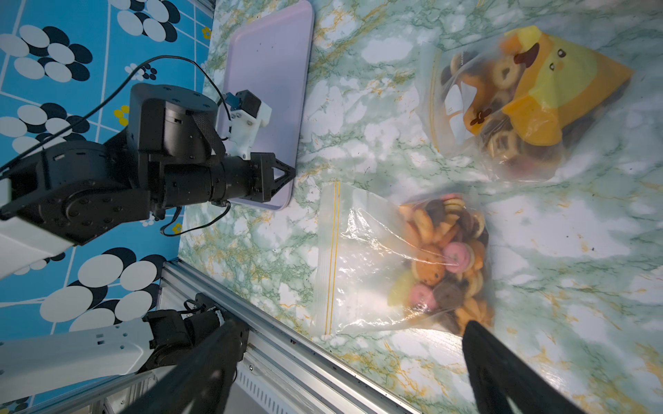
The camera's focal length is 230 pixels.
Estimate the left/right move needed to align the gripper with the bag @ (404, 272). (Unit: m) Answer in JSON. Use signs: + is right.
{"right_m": 0.076}

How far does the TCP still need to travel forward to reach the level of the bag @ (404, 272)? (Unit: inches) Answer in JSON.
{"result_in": 6.8}

